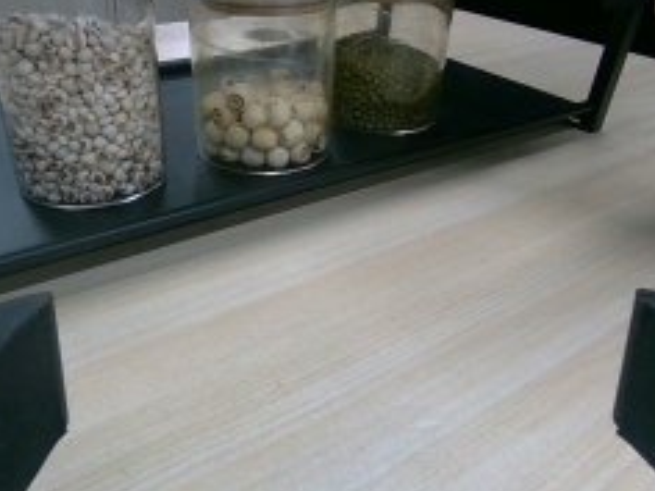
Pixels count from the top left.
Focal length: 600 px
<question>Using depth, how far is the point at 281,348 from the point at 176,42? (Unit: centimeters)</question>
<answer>About 39 centimeters</answer>
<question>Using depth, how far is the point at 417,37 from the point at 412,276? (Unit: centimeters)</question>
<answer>About 14 centimeters</answer>
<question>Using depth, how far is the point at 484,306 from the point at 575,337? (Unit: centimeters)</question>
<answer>About 3 centimeters</answer>
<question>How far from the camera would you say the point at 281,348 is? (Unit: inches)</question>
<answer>About 8 inches</answer>
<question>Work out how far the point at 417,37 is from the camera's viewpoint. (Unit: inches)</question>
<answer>About 12 inches</answer>
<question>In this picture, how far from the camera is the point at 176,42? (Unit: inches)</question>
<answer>About 20 inches</answer>
